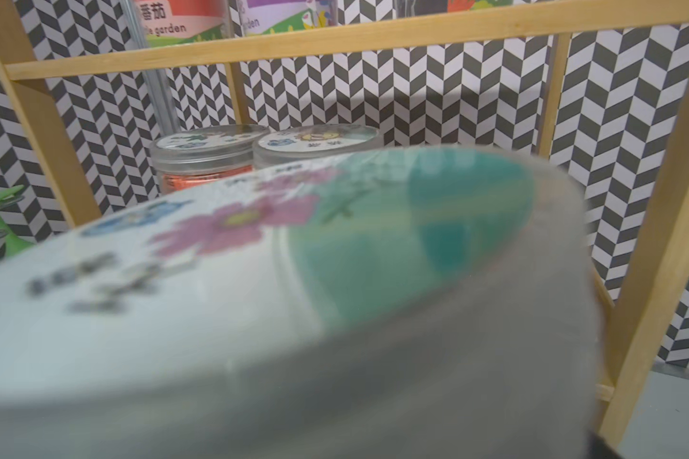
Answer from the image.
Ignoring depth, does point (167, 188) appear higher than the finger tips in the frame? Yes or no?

yes

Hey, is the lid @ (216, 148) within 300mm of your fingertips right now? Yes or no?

yes

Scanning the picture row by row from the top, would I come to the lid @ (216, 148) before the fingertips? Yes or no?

yes

